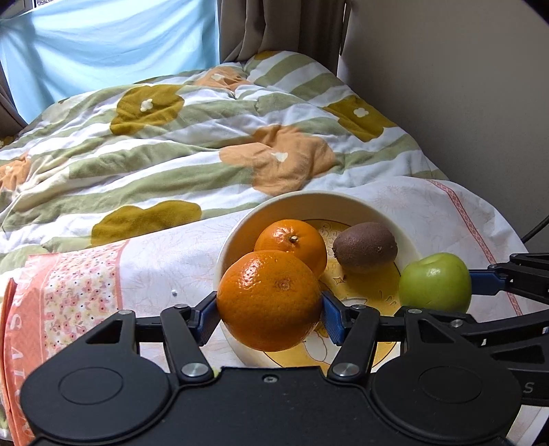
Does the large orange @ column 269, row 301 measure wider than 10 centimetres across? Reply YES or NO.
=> NO.
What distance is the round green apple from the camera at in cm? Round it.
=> Around 13 centimetres.
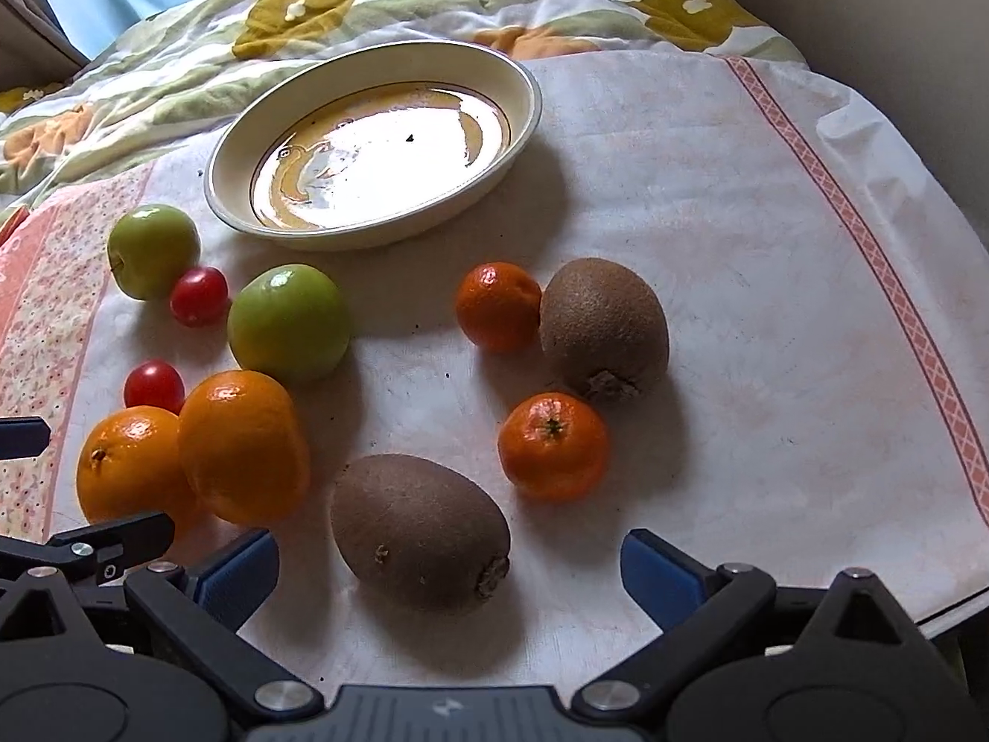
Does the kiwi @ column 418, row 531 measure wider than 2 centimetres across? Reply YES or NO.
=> YES.
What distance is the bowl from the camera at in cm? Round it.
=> Around 31 centimetres.
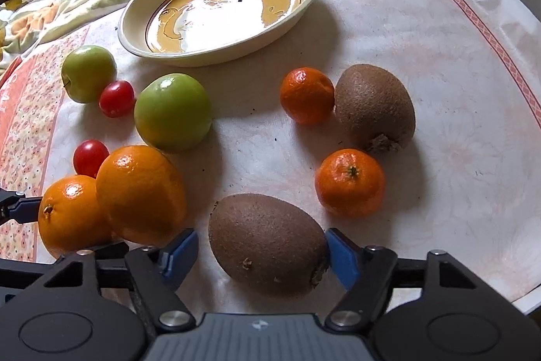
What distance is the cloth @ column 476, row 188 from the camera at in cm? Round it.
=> Around 15 centimetres.
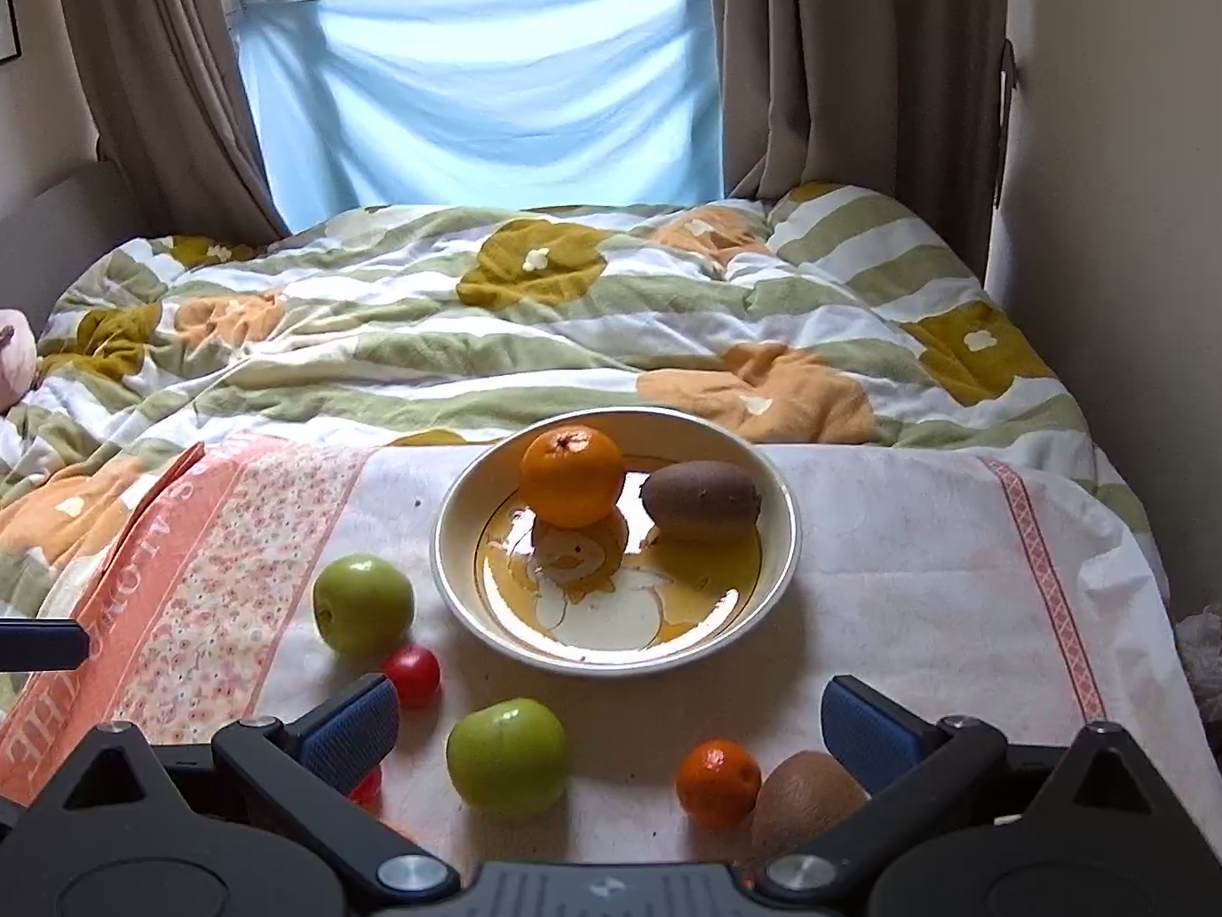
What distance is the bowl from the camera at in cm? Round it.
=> Around 42 centimetres.
